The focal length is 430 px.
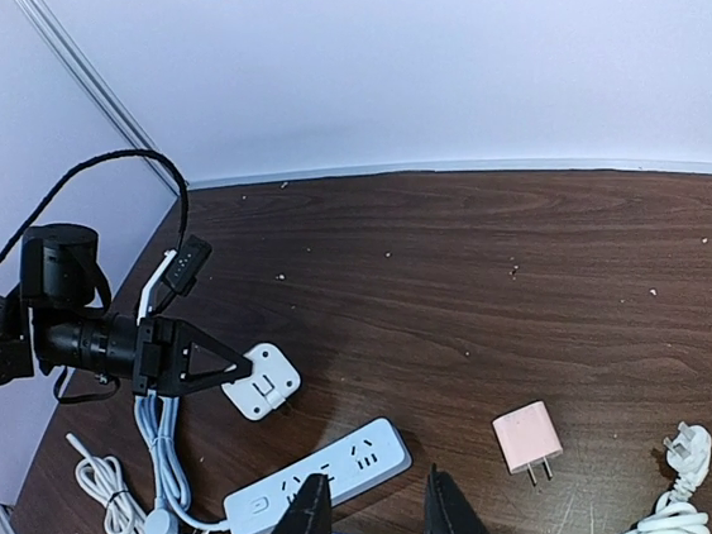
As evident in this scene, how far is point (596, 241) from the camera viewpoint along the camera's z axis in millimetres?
377

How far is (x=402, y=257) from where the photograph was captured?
0.467 m

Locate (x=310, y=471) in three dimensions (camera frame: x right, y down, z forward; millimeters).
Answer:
(-39, 170, 330)

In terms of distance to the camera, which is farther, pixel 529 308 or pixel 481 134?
pixel 481 134

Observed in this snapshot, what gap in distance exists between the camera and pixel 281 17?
450 mm

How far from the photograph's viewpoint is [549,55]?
372 mm

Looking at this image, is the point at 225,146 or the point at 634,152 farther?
the point at 225,146

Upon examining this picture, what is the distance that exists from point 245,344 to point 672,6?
1.890 ft

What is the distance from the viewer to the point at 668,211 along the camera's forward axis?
14.03 inches

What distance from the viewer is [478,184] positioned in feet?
1.597

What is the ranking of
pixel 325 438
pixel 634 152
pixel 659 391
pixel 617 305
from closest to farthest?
pixel 659 391
pixel 617 305
pixel 325 438
pixel 634 152

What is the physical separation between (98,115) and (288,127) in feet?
1.328

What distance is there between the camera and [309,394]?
41.0 cm

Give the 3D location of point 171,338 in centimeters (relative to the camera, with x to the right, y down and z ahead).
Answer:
(-15.9, 6.1, 34.4)

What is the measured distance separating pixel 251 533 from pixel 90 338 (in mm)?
216

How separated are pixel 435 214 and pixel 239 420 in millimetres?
315

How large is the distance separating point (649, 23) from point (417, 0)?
9.28 inches

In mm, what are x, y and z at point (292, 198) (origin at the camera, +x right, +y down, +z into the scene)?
(-93, -101, 620)

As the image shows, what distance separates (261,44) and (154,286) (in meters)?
0.337

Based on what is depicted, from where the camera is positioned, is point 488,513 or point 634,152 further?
point 634,152

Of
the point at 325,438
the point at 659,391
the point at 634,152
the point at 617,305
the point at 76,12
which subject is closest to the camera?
the point at 659,391

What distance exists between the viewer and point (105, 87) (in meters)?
0.659

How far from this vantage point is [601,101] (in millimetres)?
386
